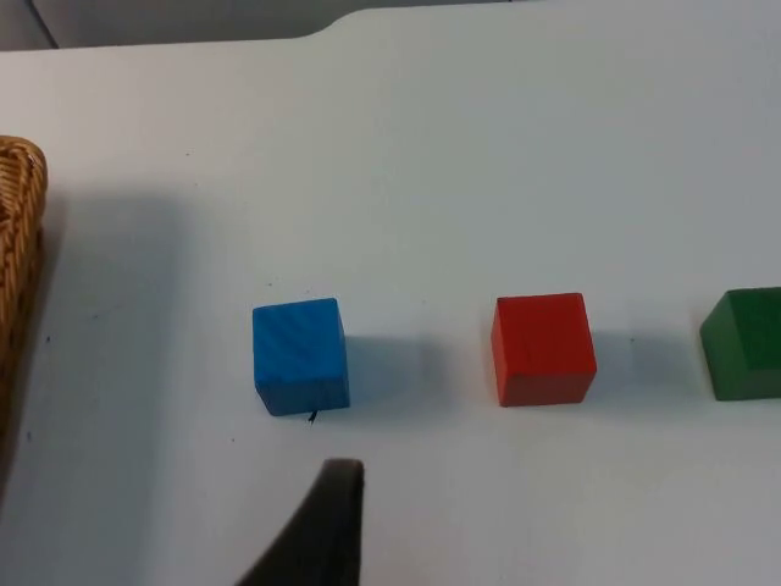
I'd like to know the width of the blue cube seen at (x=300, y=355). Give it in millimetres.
I'd estimate 49 mm.

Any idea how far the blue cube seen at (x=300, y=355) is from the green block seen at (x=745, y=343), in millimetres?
~234 mm

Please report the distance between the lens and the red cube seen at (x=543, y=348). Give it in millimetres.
Roughly 396 mm.

